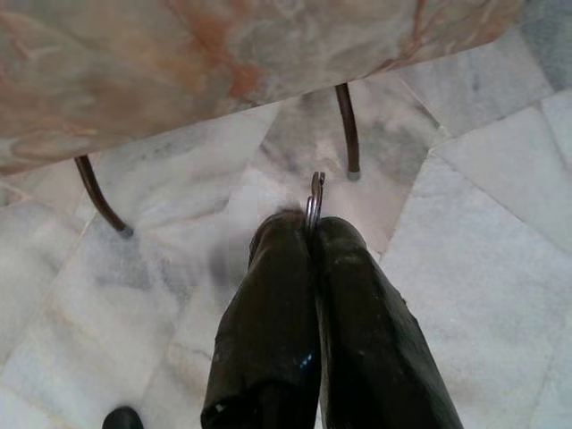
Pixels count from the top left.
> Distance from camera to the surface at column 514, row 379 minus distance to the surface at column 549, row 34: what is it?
-166mm
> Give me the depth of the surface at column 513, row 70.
764mm
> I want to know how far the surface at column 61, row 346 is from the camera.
694mm
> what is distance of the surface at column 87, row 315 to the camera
705mm
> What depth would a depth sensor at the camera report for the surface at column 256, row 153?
761mm
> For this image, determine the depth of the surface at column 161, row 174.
766mm
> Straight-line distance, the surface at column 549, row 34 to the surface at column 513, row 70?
133mm
